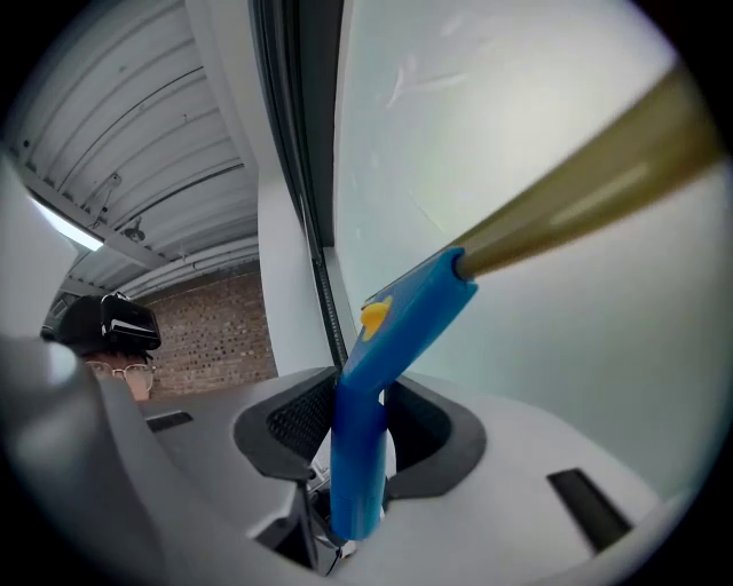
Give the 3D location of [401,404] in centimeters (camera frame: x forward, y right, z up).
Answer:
(7.6, 1.7, -5.7)

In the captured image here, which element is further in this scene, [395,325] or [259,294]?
[259,294]

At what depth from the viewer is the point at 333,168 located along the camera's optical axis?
32.5 centimetres

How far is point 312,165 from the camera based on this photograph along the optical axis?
0.972 feet

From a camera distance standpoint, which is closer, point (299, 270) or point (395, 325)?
point (395, 325)

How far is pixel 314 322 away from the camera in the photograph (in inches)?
26.89

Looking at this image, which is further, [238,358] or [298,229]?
[238,358]

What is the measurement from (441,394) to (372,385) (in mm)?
31

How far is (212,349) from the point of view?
55.10 inches

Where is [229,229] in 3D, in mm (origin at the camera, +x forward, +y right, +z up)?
(1478, -1432, 640)

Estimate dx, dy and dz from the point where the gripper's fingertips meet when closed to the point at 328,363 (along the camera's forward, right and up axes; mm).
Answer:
(552, -148, -240)

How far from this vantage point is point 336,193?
37.6cm

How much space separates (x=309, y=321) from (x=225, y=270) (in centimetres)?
163.1

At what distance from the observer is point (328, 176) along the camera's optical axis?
1.119ft

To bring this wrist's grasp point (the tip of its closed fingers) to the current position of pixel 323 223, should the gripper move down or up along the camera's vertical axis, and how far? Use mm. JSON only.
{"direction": "up", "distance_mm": 265}

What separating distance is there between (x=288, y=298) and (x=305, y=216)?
1.324 feet

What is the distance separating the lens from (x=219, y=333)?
1450 mm

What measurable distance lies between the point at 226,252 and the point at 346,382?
6.019 ft

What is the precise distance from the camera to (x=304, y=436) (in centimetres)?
6.7

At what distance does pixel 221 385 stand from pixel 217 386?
0.062 meters

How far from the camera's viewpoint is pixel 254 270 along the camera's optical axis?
1.652m

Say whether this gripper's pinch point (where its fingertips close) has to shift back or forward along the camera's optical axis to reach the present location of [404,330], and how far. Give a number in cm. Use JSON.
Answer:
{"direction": "back", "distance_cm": 4.5}

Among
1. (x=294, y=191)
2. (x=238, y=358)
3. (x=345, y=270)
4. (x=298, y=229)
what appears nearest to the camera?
(x=294, y=191)

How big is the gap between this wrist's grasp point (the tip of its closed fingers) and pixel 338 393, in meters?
0.024

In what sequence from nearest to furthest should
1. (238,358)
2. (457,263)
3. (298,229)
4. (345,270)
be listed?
(457,263)
(345,270)
(298,229)
(238,358)

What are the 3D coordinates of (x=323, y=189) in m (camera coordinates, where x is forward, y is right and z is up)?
(0.376, -0.104, 0.244)

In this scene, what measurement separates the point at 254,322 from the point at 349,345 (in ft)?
4.680
